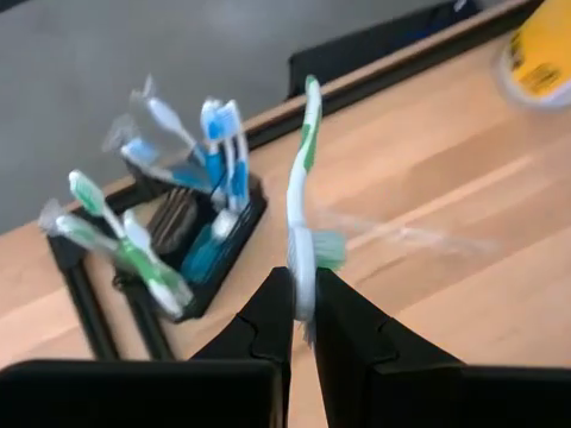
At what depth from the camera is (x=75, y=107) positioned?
134.5cm

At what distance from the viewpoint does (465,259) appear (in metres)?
0.447

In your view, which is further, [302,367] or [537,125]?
[537,125]

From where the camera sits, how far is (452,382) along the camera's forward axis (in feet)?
0.125

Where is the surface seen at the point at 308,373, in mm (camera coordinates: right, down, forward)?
(25, 174, 419)

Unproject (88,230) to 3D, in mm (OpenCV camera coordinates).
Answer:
(-144, 12, 271)

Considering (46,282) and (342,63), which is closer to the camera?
(46,282)

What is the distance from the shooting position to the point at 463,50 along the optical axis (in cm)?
48.6

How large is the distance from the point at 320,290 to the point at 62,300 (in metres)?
0.433

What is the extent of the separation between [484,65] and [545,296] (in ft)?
0.926

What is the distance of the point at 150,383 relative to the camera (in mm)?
34

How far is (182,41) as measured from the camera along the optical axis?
140.8 cm

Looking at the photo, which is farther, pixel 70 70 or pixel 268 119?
pixel 70 70

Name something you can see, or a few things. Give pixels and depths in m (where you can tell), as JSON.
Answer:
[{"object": "station", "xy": [190, 243], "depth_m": 0.397}, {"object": "green-and-white toothbrush", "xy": [302, 178]}]

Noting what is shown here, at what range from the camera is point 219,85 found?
4.525 feet

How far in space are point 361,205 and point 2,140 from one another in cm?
141.8

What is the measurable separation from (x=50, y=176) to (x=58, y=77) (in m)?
0.378

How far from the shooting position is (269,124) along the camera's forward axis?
454 mm
